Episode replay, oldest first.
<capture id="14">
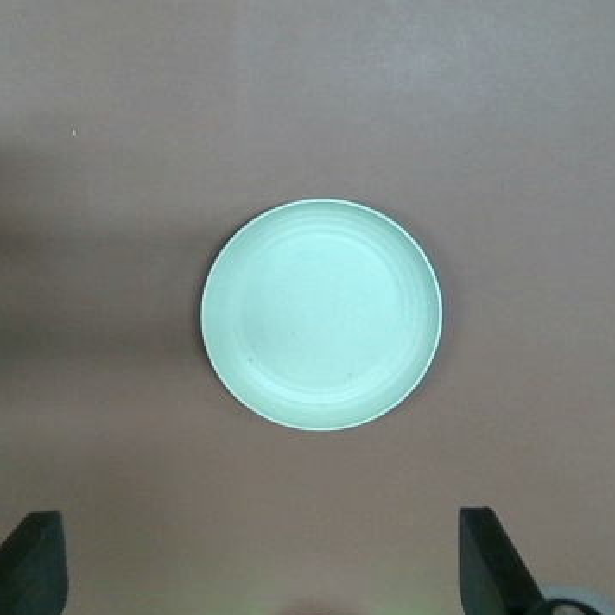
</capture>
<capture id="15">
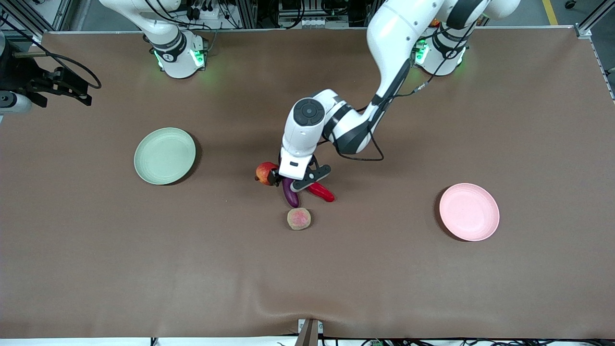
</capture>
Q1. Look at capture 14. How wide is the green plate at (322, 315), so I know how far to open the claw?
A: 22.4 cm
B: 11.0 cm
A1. A

